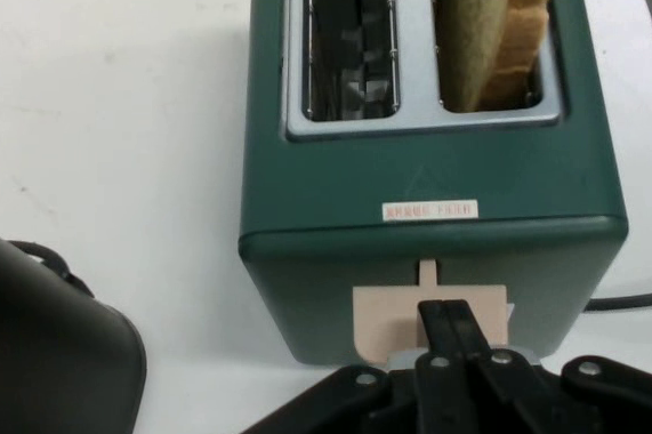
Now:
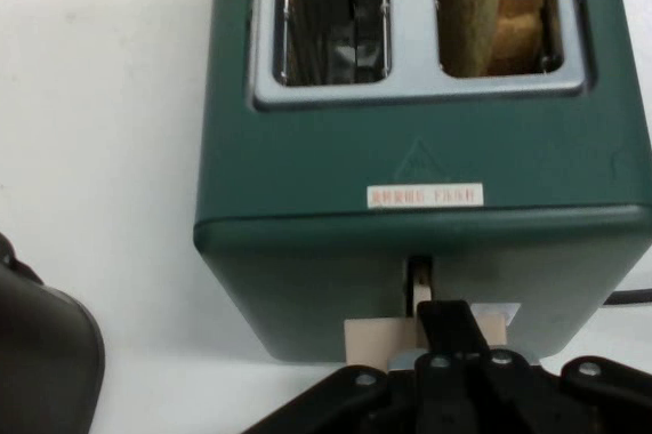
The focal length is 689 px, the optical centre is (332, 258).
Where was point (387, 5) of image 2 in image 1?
[395, 50]
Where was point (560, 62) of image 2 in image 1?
[540, 98]
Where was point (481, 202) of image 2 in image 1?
[476, 215]
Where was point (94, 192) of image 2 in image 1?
[132, 216]
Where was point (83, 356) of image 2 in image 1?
[128, 361]
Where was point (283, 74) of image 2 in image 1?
[309, 111]
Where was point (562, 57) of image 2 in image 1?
[542, 94]
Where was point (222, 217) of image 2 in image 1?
[261, 230]
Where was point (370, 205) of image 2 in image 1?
[385, 218]
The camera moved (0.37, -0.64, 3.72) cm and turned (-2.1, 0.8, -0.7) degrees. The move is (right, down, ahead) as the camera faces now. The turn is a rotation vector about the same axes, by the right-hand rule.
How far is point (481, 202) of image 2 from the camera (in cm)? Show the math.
In image 1: (476, 215)
Lens distortion: small
With the camera's turn undone = (476, 215) rotated by (2.1, -0.8, 0.7) degrees = (467, 191)
Shift in x = 467 - 481 = -14 px
Pixels from centre = 467 - 332 = 135 px
Depth = (focal length × move right - pixels from centre × move ahead) / shift = (689 × 0.37 - 135 × 3.72) / (-14) = (254.93 - 502.2) / (-14) = -247.27 / (-14) = 17.7 cm
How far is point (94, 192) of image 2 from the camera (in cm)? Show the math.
In image 1: (132, 216)
Lens distortion: small
With the camera's turn undone = (132, 216) rotated by (2.1, -0.8, 0.7) degrees = (122, 188)
Shift in x = 122 - 94 = 28 px
Pixels from centre = 122 - 332 = -210 px
Depth = (focal length × move right - pixels from centre × move ahead) / shift = (689 × 0.37 - (-210) × 3.72) / 28 = (254.93 - (-781.2)) / 28 = 1036.13 / 28 = 37.0 cm
